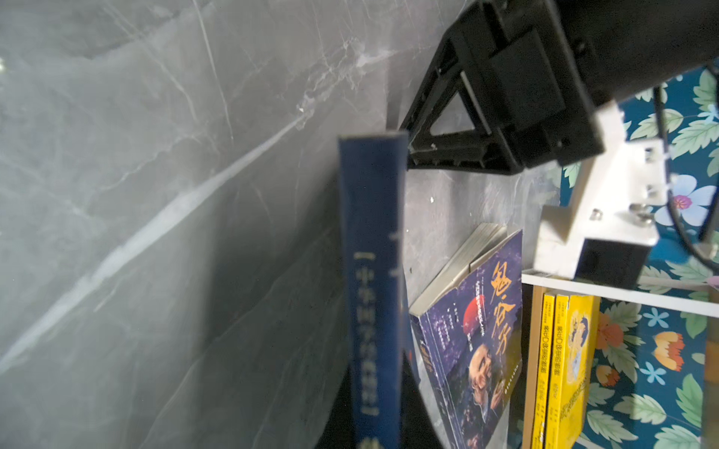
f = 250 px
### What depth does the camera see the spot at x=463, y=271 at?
~0.227 m

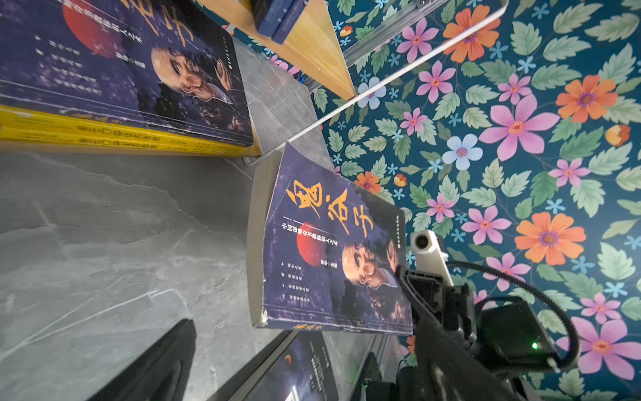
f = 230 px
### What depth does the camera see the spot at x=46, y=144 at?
~0.158 m

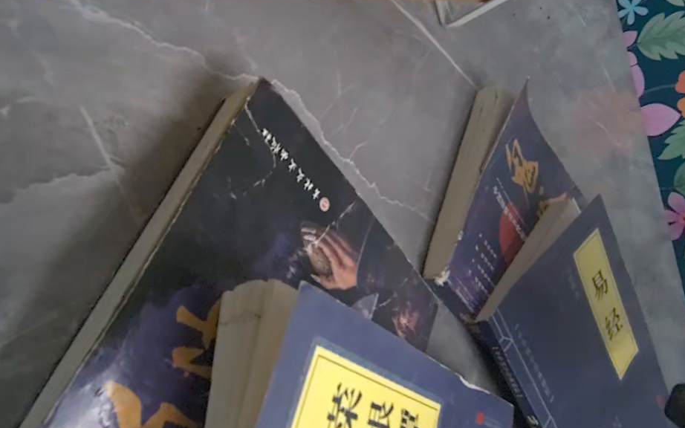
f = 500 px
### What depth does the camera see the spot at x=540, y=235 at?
~0.336 m

